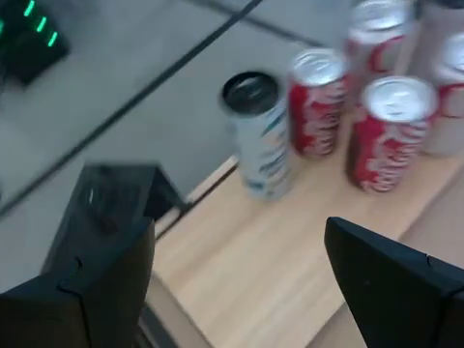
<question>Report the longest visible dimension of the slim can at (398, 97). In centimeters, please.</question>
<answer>12.5 cm.</answer>
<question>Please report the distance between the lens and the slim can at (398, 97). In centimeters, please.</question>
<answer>27.5 cm.</answer>
